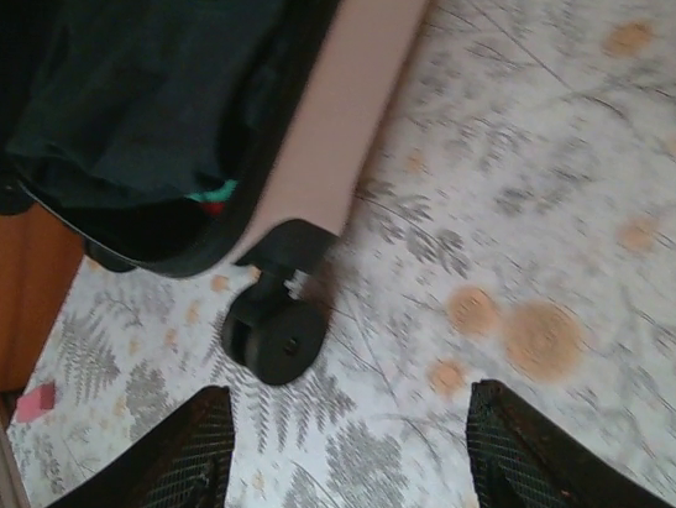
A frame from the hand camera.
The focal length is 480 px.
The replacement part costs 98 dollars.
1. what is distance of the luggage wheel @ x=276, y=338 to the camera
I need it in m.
Roughly 0.293 m.
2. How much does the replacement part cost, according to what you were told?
98 dollars
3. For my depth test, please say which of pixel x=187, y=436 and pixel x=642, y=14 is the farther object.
Pixel x=642, y=14.
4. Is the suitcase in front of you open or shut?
The suitcase is open.
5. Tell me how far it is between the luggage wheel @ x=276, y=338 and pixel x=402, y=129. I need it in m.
Roughly 0.161 m.
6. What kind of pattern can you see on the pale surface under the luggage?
Grey leaves and tan circles
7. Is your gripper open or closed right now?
It is open.
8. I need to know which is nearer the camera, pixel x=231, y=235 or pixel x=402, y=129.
Pixel x=231, y=235.
